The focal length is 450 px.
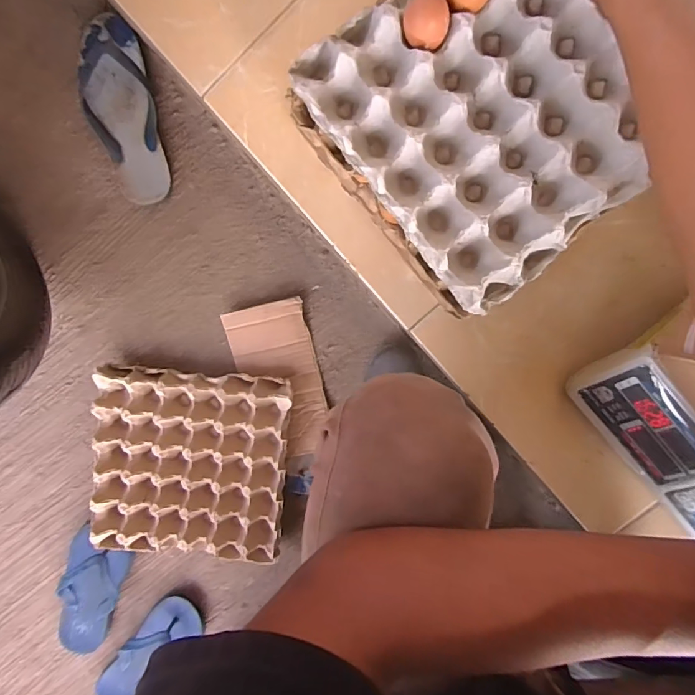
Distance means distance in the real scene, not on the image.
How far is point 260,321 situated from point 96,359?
283 millimetres

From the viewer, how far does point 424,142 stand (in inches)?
16.33

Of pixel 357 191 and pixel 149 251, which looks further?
pixel 149 251

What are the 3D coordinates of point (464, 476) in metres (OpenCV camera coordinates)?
(0.069, 0.075, 0.264)

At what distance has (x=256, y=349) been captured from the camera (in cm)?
71.5

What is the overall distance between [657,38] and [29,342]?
70.2cm

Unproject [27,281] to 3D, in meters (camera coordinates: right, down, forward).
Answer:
(-0.455, -0.094, 0.639)

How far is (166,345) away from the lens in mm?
728

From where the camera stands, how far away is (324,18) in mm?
565

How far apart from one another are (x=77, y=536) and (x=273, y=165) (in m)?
0.68

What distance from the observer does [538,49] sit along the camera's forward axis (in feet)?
1.32

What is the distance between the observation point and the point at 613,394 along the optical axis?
550 millimetres

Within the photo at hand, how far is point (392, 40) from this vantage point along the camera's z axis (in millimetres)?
413

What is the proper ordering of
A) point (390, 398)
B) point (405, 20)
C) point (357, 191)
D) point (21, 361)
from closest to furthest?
point (390, 398) < point (405, 20) < point (357, 191) < point (21, 361)

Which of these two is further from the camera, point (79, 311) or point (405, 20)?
point (79, 311)

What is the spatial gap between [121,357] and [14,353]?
18.5 centimetres

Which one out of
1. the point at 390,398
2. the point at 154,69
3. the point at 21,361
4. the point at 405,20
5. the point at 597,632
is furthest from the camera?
the point at 154,69

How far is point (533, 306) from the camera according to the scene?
0.59 meters

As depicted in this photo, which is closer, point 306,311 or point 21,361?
point 21,361

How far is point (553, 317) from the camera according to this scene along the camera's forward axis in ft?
1.93

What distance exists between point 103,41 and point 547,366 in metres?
0.79

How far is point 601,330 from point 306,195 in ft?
1.37

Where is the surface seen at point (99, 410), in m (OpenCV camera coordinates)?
(-0.390, 0.099, 0.707)
